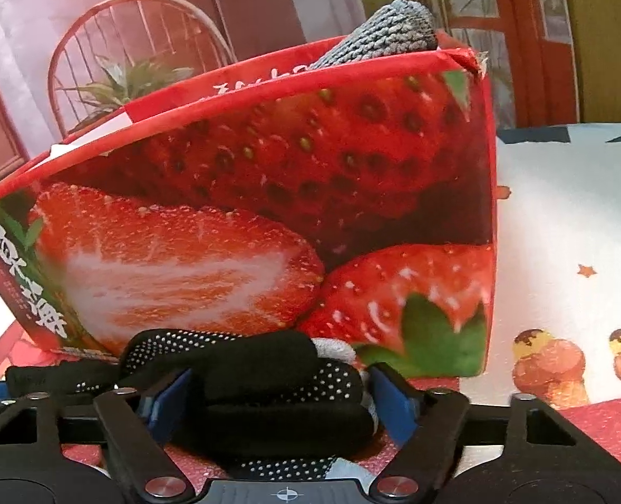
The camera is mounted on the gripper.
- I want to know how far the grey knit at (386, 32) is from the camera. Roughly is fine.
- About 12 centimeters
- Find the depth of the black glove at (270, 385). Roughly is fine.
- About 12 centimeters
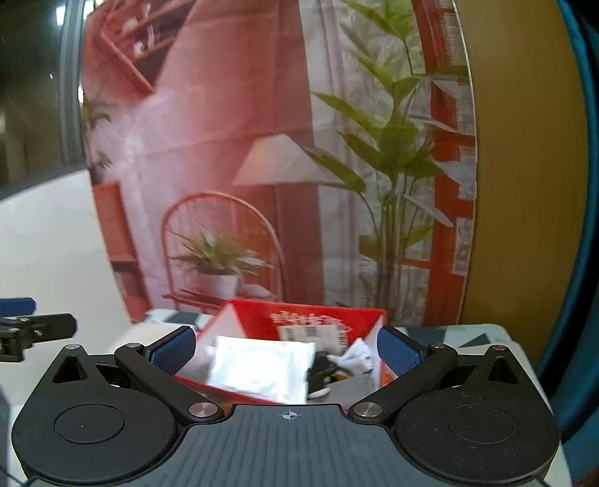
- I want to know how far the white cloth at (358, 356) is from the camera. Roughly is fine.
- About 40 centimeters
- Find the depth of the pouch at (262, 365). Roughly is fine.
- About 41 centimeters
